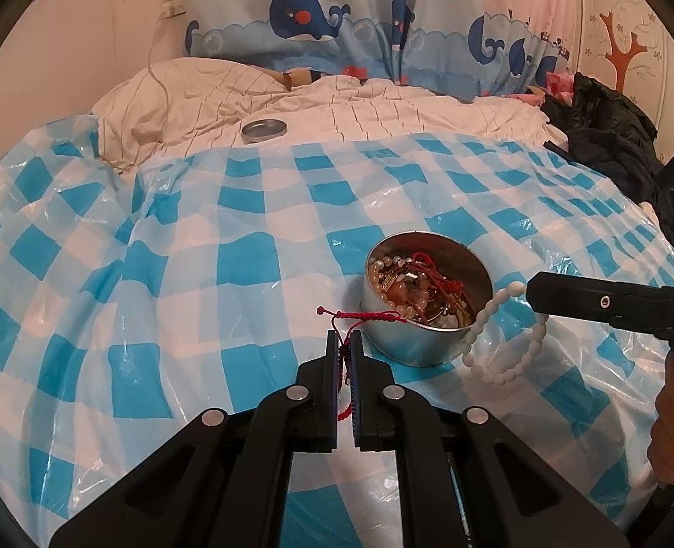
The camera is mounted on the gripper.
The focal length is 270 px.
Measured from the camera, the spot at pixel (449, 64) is 67.7 centimeters away.
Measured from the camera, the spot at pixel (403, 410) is 7.1 centimeters away.
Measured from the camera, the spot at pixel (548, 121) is 67.1 centimeters away.
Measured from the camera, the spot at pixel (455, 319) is 19.1 centimeters away.
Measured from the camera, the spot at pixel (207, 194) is 29.0 centimeters away.
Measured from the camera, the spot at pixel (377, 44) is 69.8 centimeters away.
